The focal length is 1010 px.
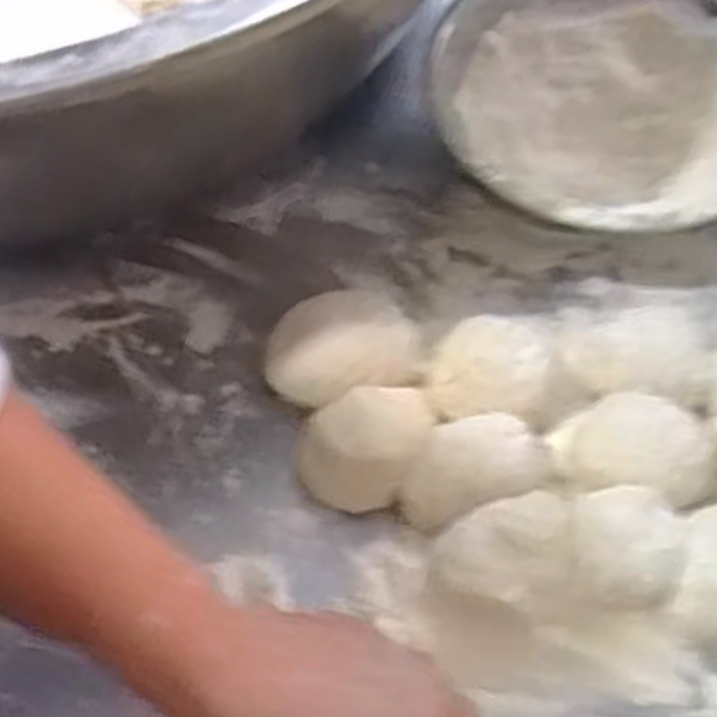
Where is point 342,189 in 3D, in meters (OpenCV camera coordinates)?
(-0.010, -0.085, 0.544)

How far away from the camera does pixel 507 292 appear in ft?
1.699

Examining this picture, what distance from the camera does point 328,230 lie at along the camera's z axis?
53.4 centimetres

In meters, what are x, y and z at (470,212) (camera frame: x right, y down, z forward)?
(0.055, -0.071, 0.534)

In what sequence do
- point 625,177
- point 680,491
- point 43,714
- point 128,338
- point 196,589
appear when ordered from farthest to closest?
point 625,177, point 128,338, point 680,491, point 43,714, point 196,589

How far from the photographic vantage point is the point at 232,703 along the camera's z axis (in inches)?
12.07

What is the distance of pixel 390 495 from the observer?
438mm

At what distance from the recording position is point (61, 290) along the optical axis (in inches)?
19.74

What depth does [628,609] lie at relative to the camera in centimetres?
41.9

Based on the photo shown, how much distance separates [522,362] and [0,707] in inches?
10.56

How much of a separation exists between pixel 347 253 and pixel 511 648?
0.217 meters

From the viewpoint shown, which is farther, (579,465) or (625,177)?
(625,177)

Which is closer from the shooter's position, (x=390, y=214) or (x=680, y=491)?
(x=680, y=491)

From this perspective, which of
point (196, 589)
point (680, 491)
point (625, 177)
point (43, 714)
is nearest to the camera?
point (196, 589)

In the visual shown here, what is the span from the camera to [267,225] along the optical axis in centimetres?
53.4

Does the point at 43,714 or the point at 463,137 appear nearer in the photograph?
the point at 43,714

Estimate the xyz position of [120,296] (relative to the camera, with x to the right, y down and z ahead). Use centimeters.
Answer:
(-11.9, -3.0, 50.5)

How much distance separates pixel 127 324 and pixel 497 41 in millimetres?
240

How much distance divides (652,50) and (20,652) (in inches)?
16.94

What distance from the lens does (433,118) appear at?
0.539 metres

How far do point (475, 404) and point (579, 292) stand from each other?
94mm

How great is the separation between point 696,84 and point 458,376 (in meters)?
0.207

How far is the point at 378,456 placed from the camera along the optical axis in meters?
0.430
